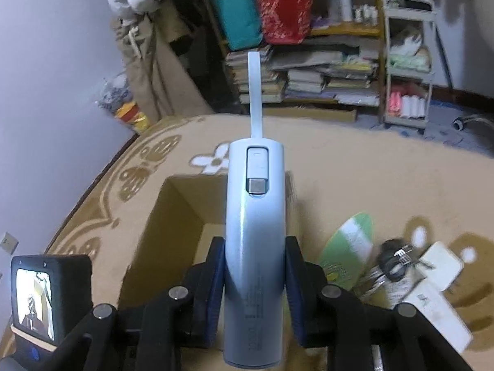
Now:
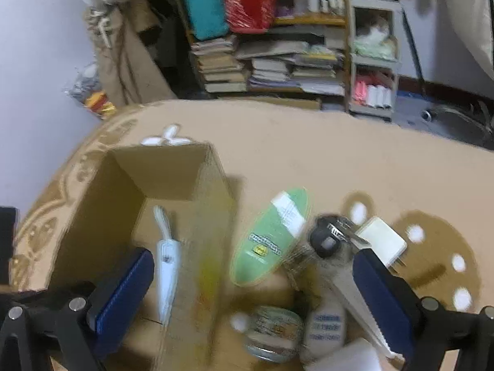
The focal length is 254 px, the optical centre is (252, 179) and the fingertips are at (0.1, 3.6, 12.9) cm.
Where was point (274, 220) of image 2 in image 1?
[343, 247]
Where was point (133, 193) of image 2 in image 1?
[193, 219]
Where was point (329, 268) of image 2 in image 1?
[397, 291]
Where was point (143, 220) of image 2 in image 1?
[201, 246]
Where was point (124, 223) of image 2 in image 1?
[184, 250]
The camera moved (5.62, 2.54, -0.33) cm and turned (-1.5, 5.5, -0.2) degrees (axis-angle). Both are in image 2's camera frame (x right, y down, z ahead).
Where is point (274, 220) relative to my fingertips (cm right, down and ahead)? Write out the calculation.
In image 1: (343, 247)
Lens distortion: too large to triangulate
Estimated depth: about 30.3 cm
Right of the camera = (x - centre x) * depth / focal length = (274 - 252) * 30.3 / 254 = 2.6 cm
Down from the camera = (y - centre y) * depth / focal length = (220 - 179) * 30.3 / 254 = 4.9 cm
From the fingertips = (right, down, depth) - fingertips = (2.6, 4.9, 30.3) - (0.1, 3.6, 12.9) = (2.5, 1.3, 17.4) cm
Would closing now pinch that exact spot? no
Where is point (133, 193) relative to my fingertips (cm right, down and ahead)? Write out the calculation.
In image 1: (193, 219)
Lens distortion: too large to triangulate
Estimated depth: about 32.8 cm
Right of the camera: about -16.7 cm
Down from the camera: about 1.9 cm
From the fingertips = (right, down, depth) - fingertips = (-16.7, 1.9, 32.8) - (0.1, 3.6, 12.9) = (-16.8, -1.7, 19.9) cm
Would closing now pinch that exact spot? no
